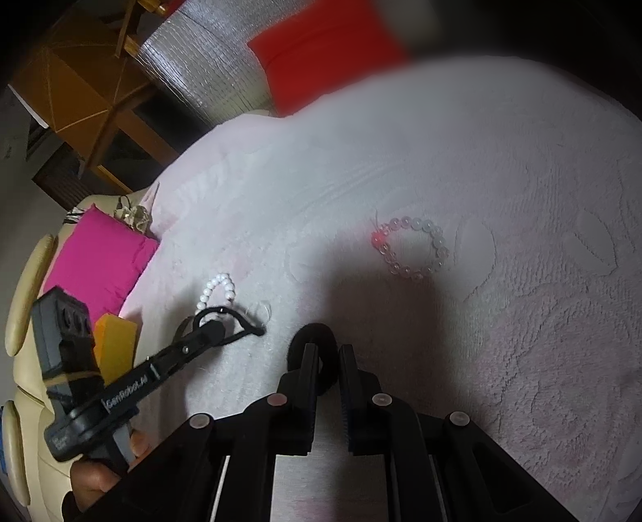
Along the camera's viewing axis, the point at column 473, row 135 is 18 centimetres out.
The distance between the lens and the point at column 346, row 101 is 37 centimetres.
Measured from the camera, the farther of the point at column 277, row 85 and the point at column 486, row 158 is the point at column 277, row 85.
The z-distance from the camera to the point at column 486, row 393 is 9 centimetres.
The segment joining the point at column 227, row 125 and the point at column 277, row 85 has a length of 21 centimetres.
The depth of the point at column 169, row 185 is 59 centimetres.
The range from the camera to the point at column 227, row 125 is 55 centimetres.
